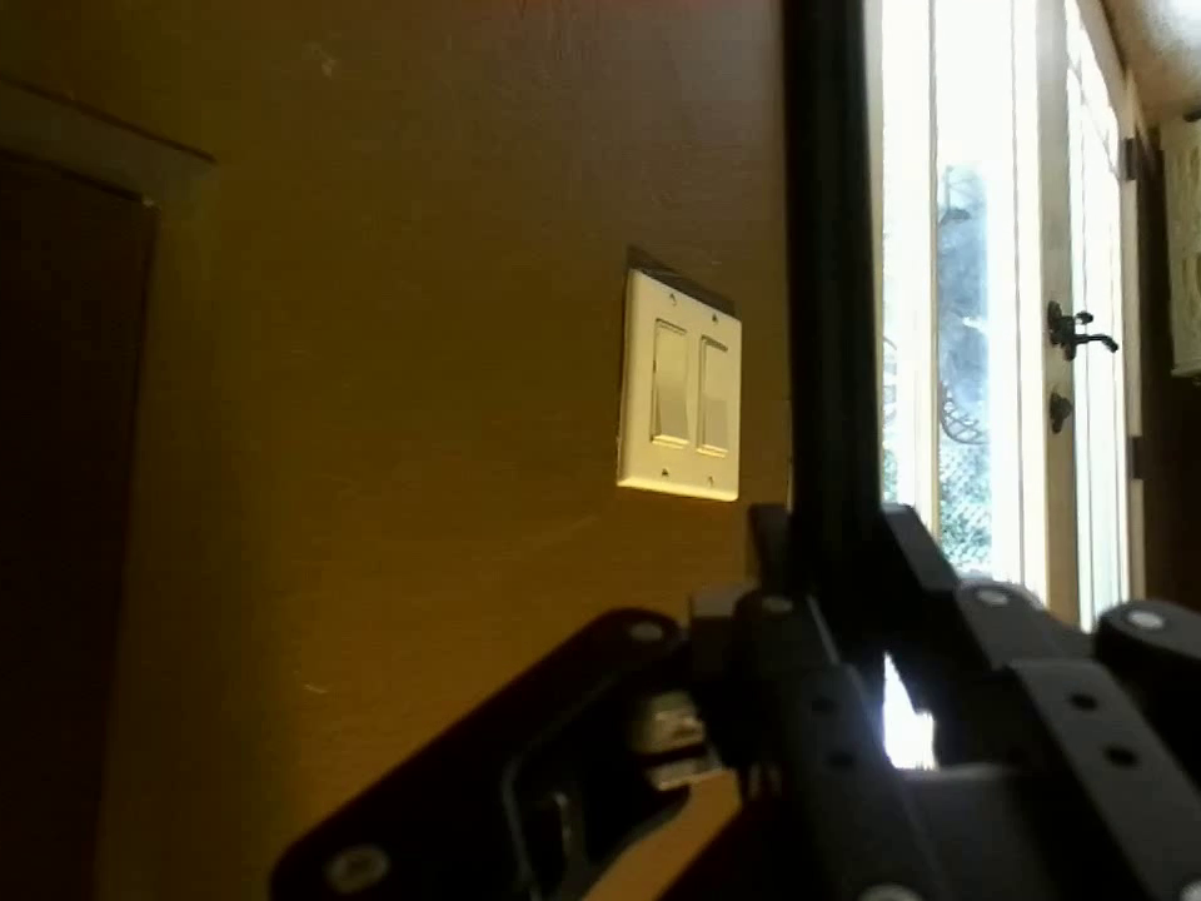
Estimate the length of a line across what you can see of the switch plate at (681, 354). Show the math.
Real span: about 11.5 cm
Edge pixels: (676, 493), (688, 296)
Span in the image = sqrt((688 - 676)^2 + (493 - 296)^2) = 197 px
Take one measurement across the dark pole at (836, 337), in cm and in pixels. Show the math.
Real span: about 1.4 cm
Edge pixels: (790, 338), (877, 337)
Span in the image = sqrt((877 - 790)^2 + (338 - 337)^2) = 87 px
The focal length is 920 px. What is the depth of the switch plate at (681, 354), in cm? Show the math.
Distance from the camera = focal length * real span / span in the image = 920 * 11.5 / 197 = 53.7 cm
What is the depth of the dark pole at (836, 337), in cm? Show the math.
Distance from the camera = focal length * real span / span in the image = 920 * 1.4 / 87 = 14.8 cm
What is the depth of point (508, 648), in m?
0.405
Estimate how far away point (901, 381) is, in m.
0.941
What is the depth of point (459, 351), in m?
0.385
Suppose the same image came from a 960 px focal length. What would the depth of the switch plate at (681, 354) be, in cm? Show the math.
Distance from the camera = focal length * real span / span in the image = 960 * 11.5 / 197 = 56.0 cm
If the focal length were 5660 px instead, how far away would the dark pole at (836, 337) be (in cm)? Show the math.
Distance from the camera = focal length * real span / span in the image = 5660 * 1.4 / 87 = 91.1 cm
